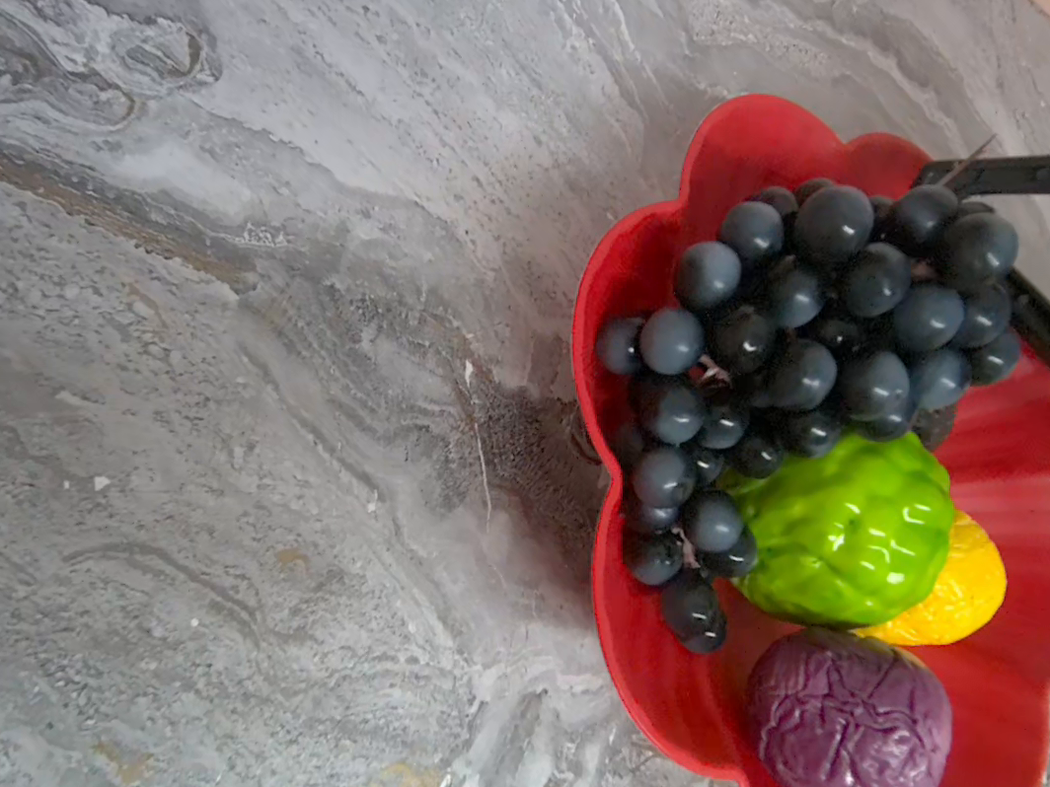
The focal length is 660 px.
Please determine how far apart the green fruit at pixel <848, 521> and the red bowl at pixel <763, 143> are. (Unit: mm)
It's about 125 millimetres.

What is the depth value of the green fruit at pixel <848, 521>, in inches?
7.6 inches.

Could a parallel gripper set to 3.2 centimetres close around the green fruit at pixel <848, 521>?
no

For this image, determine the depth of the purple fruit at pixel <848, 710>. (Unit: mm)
Roughly 189 millimetres from the viewpoint.

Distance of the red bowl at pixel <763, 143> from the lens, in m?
0.228 metres, roughly.

